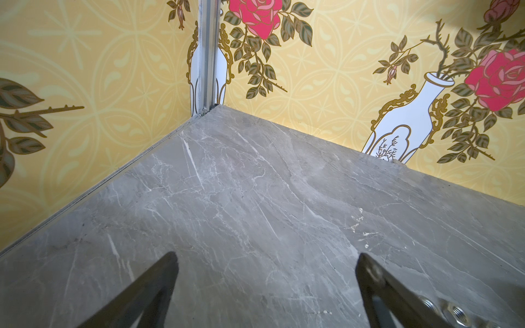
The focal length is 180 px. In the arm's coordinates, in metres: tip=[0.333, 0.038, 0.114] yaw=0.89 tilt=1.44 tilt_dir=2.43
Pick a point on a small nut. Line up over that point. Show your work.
Small nut: at (454, 315)
Spot straight below the gripper: below the picture
Gap right in the picture ~ 0.249 m
Gap up in the picture ~ 0.028 m
Picture right, in the arm's axes = (cos(yaw), sin(yaw)) = (cos(0.89), sin(0.89)) = (0.629, 0.777)
Picture up, in the arm's axes = (-sin(yaw), cos(yaw)) = (-0.777, 0.629)
Move = gap right * picture right + gap up * picture up = 0.249 * (0.629, 0.777) + 0.028 * (-0.777, 0.629) = (0.135, 0.211) m
Target = tip + move = (0.333, 0.038) + (0.135, 0.211) = (0.468, 0.249) m
Length of the move = sqrt(0.135**2 + 0.211**2) = 0.250 m
Lined up before the move (within 0.02 m)? 0.250 >= 0.02, so no
